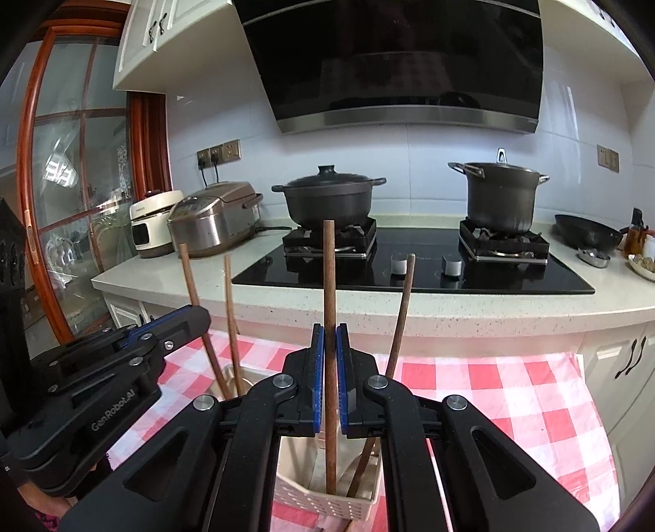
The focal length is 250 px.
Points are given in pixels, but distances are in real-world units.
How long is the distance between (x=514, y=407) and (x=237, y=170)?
1179mm

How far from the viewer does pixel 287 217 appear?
3.317 ft

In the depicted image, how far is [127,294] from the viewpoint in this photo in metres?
0.596

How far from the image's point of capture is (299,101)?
680mm

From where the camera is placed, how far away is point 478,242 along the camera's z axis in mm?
497

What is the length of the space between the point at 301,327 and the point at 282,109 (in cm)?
70.5

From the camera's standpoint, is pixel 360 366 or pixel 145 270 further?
pixel 145 270

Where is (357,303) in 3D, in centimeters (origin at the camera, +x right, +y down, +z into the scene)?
(4.5, 5.3, 40.4)

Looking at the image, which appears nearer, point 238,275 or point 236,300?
point 236,300

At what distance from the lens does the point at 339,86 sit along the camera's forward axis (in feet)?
2.033

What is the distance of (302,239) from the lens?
0.621m

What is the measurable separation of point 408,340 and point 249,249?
1.827 ft

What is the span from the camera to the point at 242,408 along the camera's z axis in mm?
65

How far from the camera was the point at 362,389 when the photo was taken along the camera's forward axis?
0.078 metres

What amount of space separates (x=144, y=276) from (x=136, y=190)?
702 mm

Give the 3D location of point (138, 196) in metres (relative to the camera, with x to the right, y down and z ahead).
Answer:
(-0.992, -0.391, 1.004)

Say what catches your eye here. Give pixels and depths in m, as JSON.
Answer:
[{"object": "red-checked cloth", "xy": [491, 392], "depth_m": 0.290}, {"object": "black hob", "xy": [427, 271], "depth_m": 0.485}]

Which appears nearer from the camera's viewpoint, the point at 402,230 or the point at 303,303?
the point at 303,303
